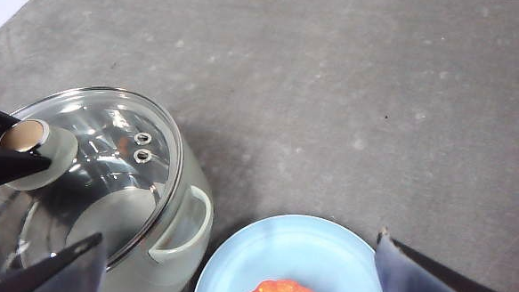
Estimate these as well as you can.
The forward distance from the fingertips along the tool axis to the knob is 21.0cm.
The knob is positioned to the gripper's left.
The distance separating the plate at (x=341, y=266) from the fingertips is 31.3cm.
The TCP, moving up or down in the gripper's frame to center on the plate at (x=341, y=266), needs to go 17.6cm down.
